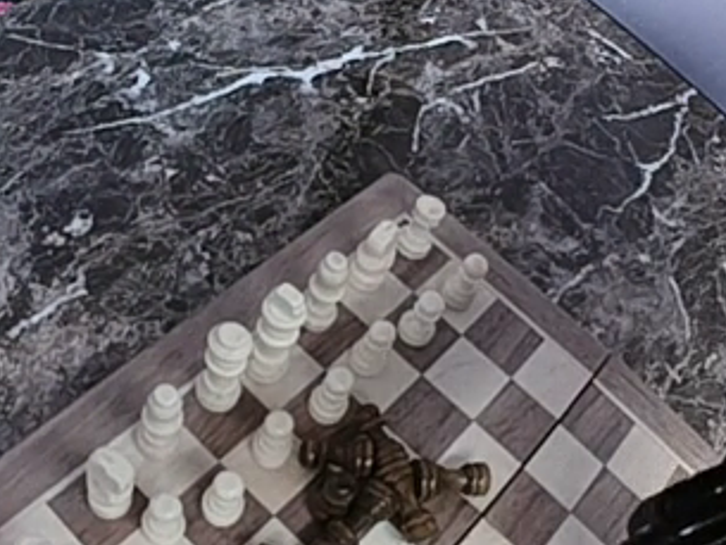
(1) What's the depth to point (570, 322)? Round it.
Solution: About 39 cm
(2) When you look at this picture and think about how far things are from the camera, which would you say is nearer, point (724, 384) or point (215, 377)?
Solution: Point (215, 377)
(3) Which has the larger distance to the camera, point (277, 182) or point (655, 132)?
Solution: Point (655, 132)
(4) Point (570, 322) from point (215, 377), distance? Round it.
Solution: About 18 cm
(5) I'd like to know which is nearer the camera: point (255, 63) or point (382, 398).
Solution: Point (382, 398)
